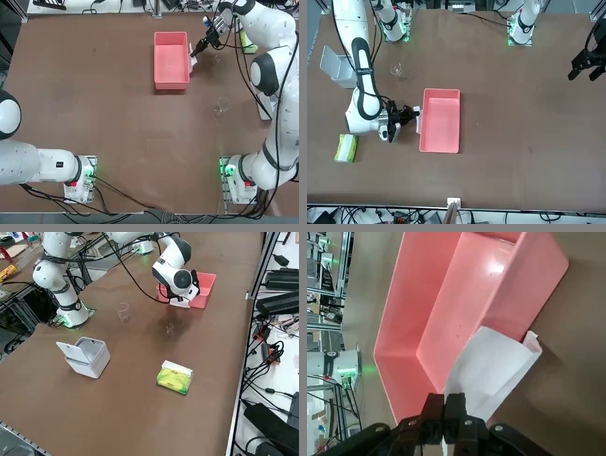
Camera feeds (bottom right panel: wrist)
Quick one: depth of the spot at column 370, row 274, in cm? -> ~83.5 centimetres.
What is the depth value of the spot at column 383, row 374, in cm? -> ~36.4 centimetres.
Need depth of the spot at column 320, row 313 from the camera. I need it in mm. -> ~4412 millimetres.
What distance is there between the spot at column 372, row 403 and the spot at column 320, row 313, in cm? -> ~488.0 centimetres.
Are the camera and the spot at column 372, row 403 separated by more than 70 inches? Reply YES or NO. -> NO.
